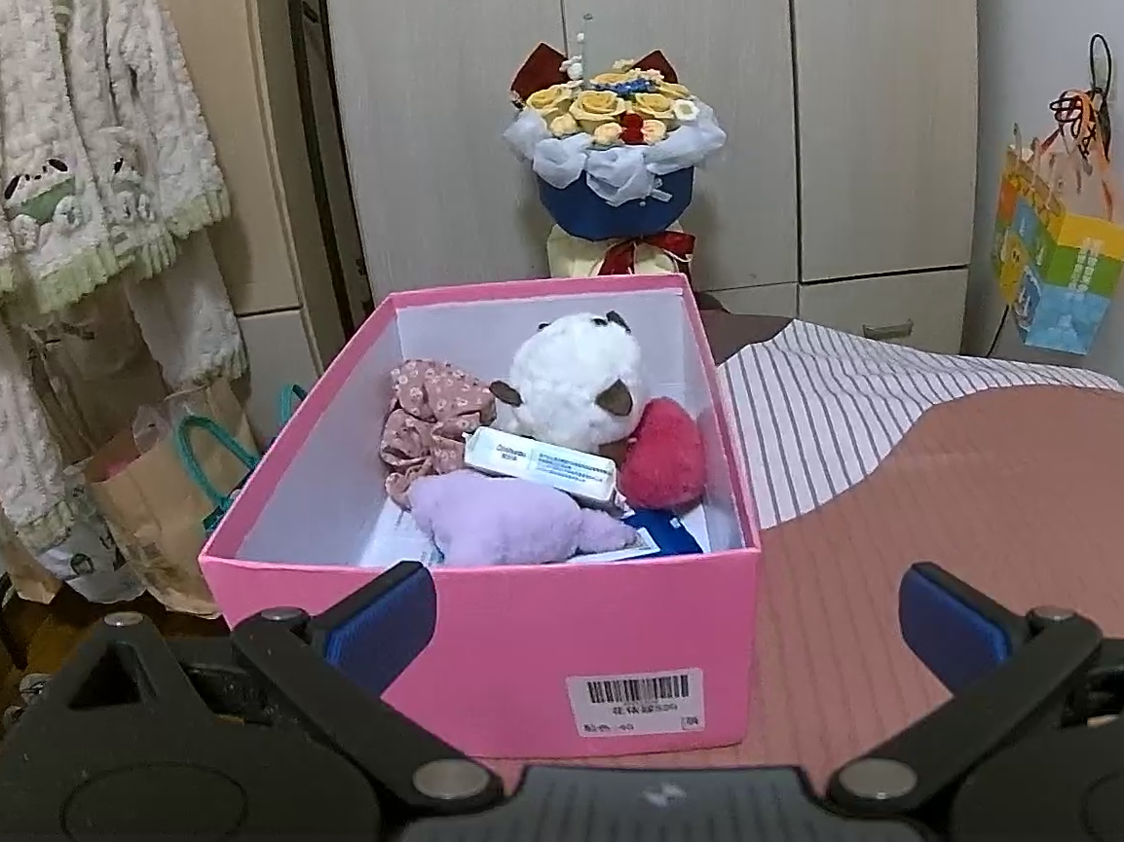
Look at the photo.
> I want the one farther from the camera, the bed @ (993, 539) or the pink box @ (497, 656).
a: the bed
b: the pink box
a: the bed
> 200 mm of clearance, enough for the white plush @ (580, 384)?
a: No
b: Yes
b: Yes
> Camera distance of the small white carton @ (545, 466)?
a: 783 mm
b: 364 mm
b: 364 mm
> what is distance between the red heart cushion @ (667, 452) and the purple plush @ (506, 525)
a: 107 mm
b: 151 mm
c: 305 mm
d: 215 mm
a: 107 mm
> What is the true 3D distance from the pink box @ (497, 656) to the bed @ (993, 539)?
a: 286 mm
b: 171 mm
a: 286 mm
